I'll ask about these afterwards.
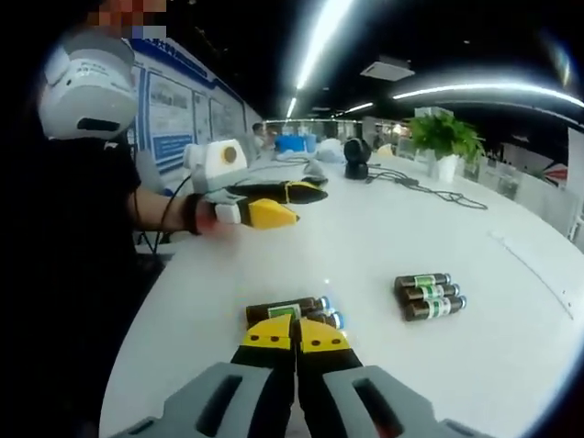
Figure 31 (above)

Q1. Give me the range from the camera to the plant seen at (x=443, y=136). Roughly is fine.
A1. 56 centimetres.

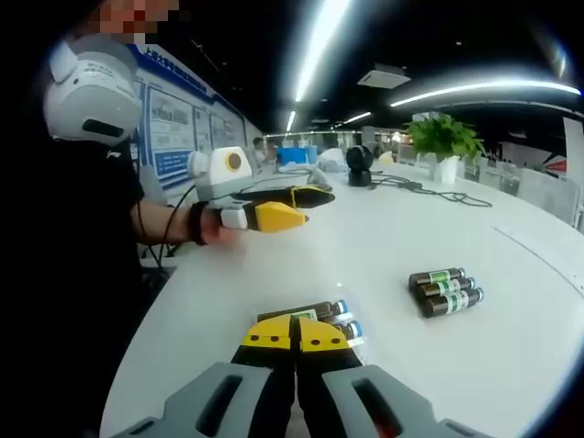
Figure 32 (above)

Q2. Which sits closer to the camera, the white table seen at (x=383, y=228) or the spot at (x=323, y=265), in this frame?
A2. The spot at (x=323, y=265).

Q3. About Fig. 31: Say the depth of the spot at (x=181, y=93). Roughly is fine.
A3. 206 centimetres.

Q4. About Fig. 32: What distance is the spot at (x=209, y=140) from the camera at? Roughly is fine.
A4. 324 centimetres.

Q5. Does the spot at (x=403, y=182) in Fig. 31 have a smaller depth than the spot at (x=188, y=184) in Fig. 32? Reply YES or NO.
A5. YES.

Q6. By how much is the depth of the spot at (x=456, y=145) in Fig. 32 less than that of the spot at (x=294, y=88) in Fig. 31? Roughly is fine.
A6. 426 centimetres.

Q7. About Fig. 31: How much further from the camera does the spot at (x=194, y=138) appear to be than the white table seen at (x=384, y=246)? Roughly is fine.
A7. 236 centimetres.

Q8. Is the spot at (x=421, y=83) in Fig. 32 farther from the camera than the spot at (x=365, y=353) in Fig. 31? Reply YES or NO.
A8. YES.

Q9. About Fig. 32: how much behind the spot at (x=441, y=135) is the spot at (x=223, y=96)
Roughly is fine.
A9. 331 centimetres.

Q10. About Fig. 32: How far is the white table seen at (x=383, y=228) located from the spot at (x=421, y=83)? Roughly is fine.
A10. 497 centimetres.

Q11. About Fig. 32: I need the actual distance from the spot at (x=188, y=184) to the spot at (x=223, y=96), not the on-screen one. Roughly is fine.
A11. 288 centimetres.

